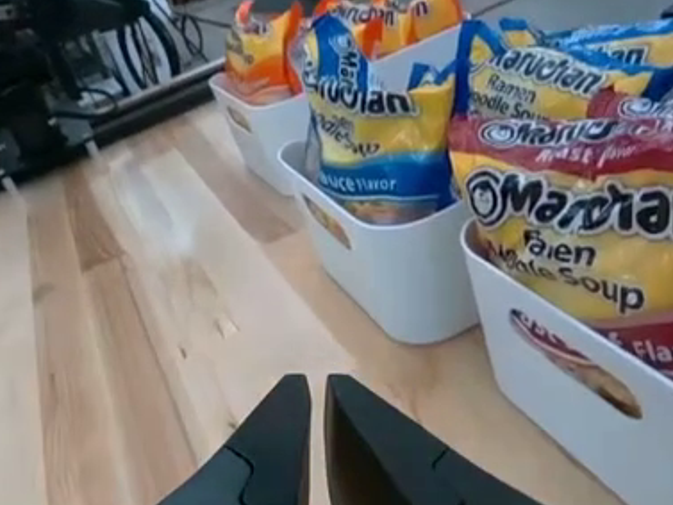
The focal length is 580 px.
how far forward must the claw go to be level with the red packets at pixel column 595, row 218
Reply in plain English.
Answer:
Only counting the approach direction, the red packets at pixel column 595, row 218 is forward of the fingertip plane by 76 mm.
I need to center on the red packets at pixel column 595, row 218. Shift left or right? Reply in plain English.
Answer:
In this image, the red packets at pixel column 595, row 218 sits on the gripper's right.
